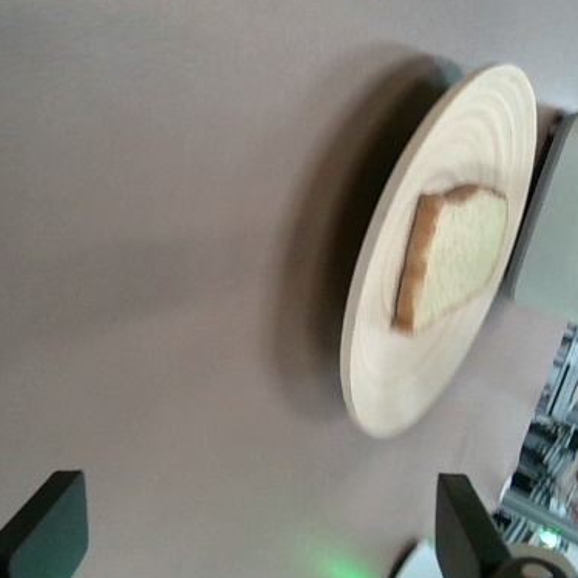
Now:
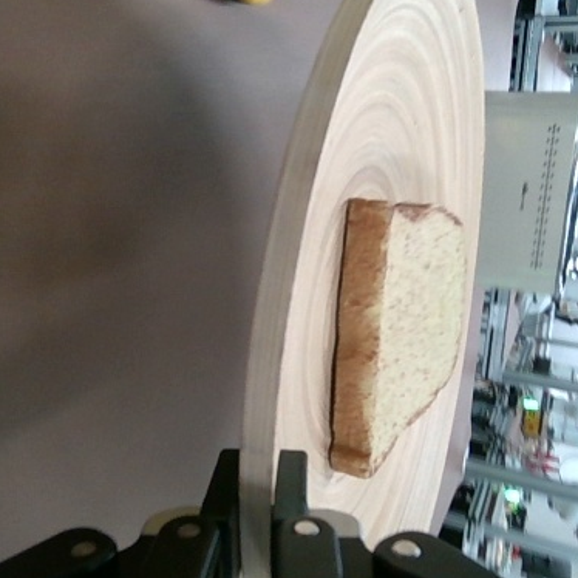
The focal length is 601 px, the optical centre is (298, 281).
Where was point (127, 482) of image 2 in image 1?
[147, 418]
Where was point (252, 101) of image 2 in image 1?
[352, 80]
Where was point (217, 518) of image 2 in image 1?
on the gripper
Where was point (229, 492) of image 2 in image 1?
on the gripper
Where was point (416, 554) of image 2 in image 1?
on the gripper
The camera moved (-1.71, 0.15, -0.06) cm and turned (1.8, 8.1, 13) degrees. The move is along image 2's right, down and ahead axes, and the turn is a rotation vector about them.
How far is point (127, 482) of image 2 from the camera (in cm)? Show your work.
Match in image 1: (147, 418)
Lens distortion: small
Corrected for the turn = (147, 418) rotated by (-1.8, -8.1, -13) degrees = (91, 486)
Shift in x = 91 - 127 = -36 px
Pixels from centre = 91 - 298 = -207 px
Depth = (focal length * move right - pixels from centre * move ahead) / shift = (601 * (-1.71) - (-207) * (-0.06)) / (-36) = (-1027.71 - 12.42) / (-36) = -1040.13 / (-36) = 28.9 cm
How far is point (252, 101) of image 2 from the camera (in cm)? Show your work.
Match in image 1: (352, 80)
Lens distortion: small
Corrected for the turn = (352, 80) rotated by (-1.8, -8.1, -13) degrees = (223, 103)
Shift in x = 223 - 252 = -29 px
Pixels from centre = 223 - 298 = -75 px
Depth = (focal length * move right - pixels from centre * move ahead) / shift = (601 * (-1.71) - (-75) * (-0.06)) / (-29) = (-1027.71 - 4.5) / (-29) = -1032.21 / (-29) = 35.6 cm
